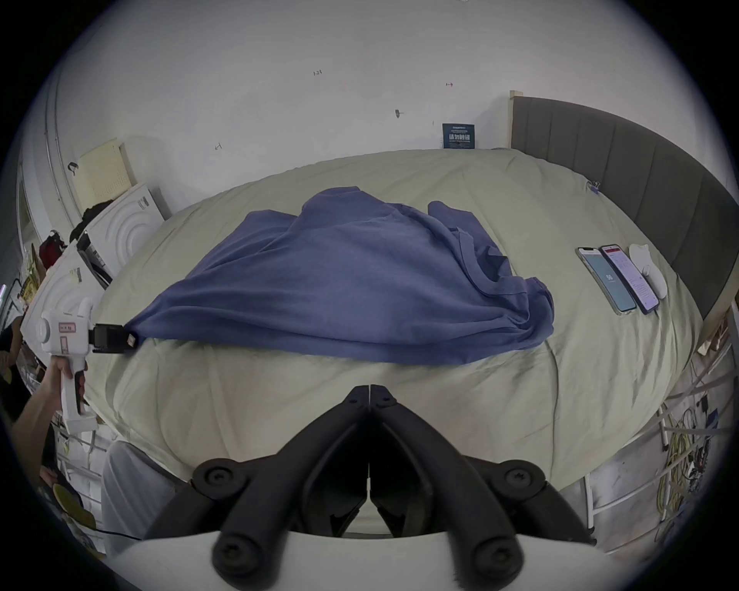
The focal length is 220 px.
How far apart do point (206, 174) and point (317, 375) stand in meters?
1.445

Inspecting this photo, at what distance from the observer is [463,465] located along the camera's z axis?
48 mm

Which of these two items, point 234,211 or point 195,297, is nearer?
point 195,297

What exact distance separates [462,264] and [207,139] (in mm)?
1446

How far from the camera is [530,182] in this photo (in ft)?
1.450

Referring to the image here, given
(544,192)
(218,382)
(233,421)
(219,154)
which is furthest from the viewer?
(219,154)

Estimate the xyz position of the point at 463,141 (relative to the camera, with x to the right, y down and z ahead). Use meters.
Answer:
(0.487, -0.804, 0.881)

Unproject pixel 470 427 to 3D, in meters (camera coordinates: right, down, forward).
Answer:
(0.087, 0.113, 0.153)

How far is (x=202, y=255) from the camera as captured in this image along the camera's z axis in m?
0.422

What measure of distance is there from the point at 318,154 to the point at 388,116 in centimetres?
40.1

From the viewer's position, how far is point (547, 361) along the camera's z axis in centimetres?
17.0

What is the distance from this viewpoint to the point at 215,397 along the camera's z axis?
7.83 inches

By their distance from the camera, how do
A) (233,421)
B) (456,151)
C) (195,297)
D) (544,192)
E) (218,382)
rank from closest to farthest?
1. (233,421)
2. (218,382)
3. (195,297)
4. (544,192)
5. (456,151)

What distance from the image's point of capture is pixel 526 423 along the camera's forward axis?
0.460 ft

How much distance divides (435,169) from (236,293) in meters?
0.594

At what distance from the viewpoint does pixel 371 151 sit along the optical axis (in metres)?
0.952

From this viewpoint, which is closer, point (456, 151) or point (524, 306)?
point (524, 306)

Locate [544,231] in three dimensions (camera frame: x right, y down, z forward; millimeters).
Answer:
(320, -117, 306)

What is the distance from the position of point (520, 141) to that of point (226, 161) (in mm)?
1537

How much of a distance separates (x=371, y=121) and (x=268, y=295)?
105.2cm

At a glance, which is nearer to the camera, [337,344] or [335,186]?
[337,344]

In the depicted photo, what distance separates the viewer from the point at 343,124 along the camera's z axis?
845mm

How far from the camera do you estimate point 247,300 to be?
8.85 inches
